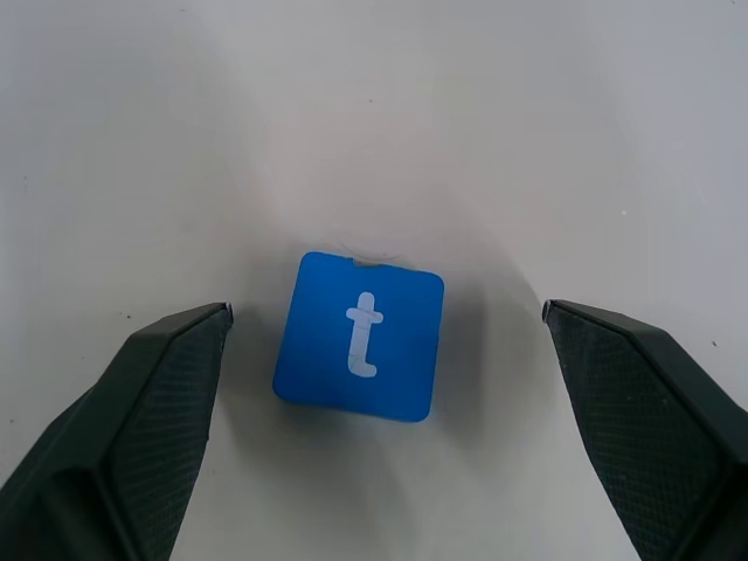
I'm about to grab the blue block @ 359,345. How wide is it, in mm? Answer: The blue block @ 359,345: about 31 mm.
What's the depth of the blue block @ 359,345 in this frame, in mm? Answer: Approximately 94 mm.
